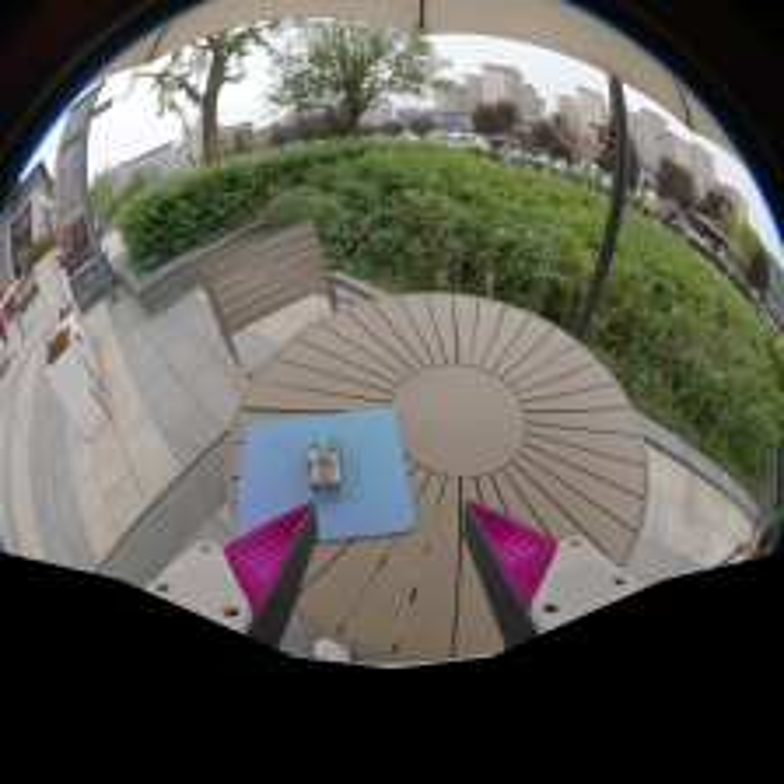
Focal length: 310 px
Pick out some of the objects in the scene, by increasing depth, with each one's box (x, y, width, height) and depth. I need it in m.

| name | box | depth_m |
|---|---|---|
| blue mat | [234, 410, 182, 132] | 0.414 |
| small toy car | [308, 438, 35, 59] | 0.436 |
| brown slatted chair | [203, 220, 179, 158] | 0.970 |

